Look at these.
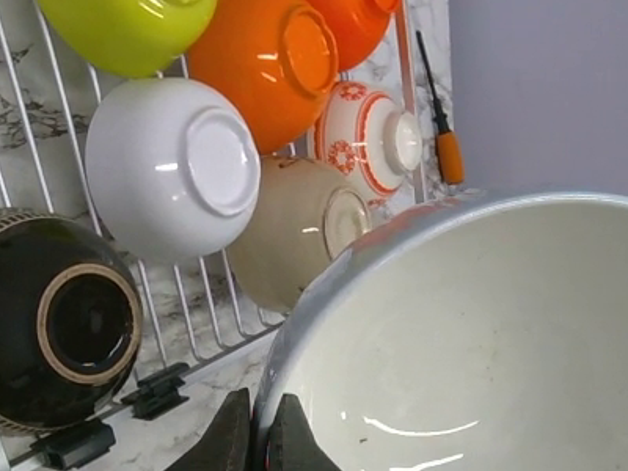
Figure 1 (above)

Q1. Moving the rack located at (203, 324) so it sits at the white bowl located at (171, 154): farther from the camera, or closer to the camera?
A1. closer

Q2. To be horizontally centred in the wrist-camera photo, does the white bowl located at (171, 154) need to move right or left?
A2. right

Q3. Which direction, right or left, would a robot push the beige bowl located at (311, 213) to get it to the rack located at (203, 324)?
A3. left

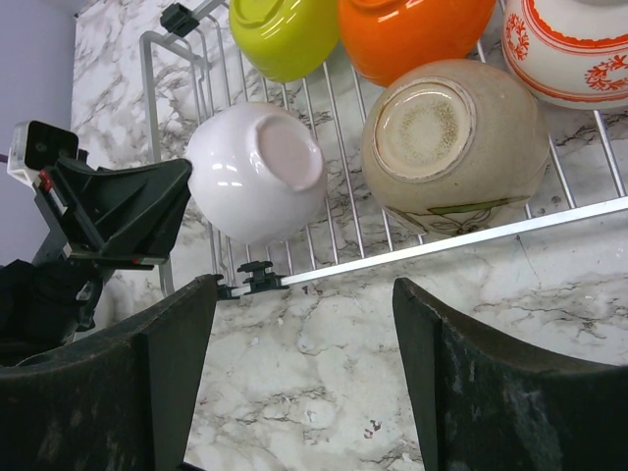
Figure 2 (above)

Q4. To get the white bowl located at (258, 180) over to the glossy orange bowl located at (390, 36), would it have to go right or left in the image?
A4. right

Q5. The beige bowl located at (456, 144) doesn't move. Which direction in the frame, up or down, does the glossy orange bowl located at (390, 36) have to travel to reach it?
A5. down

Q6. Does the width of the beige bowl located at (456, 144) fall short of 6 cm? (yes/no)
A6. no

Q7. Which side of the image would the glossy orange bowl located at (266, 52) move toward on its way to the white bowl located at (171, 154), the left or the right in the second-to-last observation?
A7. left

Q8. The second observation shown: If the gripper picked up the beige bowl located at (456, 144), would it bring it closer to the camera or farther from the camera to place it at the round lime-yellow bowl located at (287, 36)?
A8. farther

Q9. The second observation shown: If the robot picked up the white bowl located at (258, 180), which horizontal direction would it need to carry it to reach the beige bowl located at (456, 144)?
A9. right

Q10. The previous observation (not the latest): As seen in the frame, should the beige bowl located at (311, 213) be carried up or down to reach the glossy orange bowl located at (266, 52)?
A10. up

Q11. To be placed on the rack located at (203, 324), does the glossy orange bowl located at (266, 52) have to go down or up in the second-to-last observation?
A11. down

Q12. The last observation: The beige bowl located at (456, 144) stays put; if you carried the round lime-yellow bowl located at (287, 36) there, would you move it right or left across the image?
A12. right

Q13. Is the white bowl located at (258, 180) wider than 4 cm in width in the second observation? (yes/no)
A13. yes

